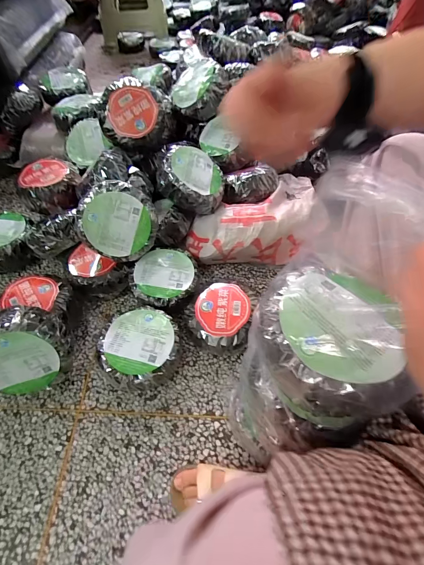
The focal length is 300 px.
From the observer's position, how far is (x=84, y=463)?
0.600 metres

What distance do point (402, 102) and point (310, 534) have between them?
416 millimetres

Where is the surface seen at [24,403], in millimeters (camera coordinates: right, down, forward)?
(-421, 272, 665)

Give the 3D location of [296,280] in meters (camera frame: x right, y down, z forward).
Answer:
(0.113, -0.003, 0.396)

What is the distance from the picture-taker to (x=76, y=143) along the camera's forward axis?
0.951 m

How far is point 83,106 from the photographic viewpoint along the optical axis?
100.1 cm

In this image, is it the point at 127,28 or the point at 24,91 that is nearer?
the point at 24,91

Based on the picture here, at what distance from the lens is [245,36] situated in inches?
44.13

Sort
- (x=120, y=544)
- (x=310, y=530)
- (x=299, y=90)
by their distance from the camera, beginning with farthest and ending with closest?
1. (x=120, y=544)
2. (x=299, y=90)
3. (x=310, y=530)

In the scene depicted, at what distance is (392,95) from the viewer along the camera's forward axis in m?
0.330

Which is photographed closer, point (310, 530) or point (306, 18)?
point (310, 530)

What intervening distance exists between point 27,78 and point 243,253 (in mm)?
1148

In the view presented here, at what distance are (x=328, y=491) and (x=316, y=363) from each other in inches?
5.29

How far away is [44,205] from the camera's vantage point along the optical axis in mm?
850

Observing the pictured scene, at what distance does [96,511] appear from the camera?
55.5 centimetres

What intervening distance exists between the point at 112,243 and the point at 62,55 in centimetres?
135.0

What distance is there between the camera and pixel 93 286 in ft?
2.496

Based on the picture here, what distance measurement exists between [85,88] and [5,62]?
28.0 centimetres

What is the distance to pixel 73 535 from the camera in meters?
0.534

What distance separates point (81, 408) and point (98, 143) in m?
0.769

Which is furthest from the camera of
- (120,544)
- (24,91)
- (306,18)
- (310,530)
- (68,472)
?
(306,18)

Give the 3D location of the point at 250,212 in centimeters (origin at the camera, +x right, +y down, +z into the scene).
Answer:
(10.5, -19.2, 81.2)
